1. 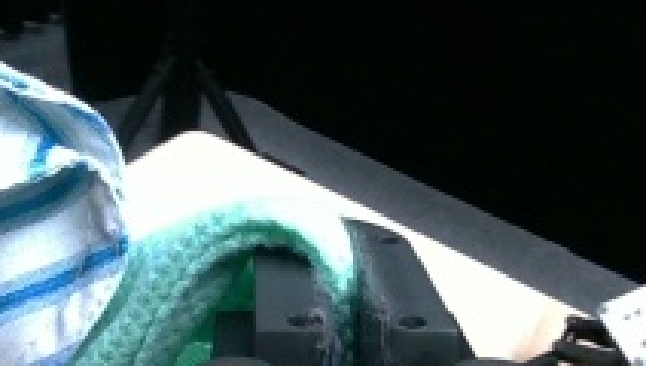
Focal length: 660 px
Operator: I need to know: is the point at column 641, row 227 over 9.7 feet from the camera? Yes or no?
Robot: No.
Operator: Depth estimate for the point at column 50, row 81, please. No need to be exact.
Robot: ~7 feet.
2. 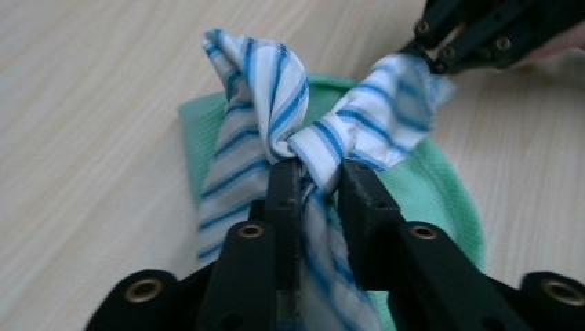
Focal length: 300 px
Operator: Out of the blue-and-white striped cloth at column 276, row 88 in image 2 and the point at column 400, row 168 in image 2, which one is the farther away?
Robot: The point at column 400, row 168 in image 2.
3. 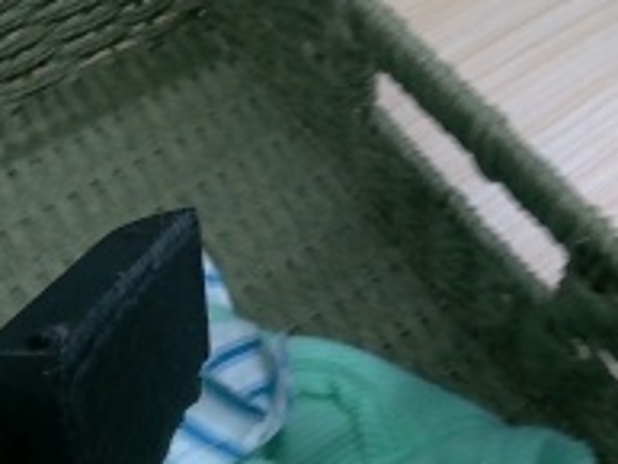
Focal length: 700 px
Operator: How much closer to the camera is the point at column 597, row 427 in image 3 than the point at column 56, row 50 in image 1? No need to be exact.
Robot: 7 feet.
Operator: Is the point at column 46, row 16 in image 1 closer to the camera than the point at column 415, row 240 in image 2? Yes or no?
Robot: No.
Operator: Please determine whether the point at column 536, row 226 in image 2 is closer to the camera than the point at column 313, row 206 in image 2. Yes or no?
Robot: No.
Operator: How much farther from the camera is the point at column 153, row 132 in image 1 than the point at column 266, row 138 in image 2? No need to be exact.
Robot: 6 feet.
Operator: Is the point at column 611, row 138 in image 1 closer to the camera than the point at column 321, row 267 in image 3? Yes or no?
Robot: No.
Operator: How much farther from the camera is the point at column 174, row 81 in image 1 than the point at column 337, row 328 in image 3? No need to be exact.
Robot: 5 feet.
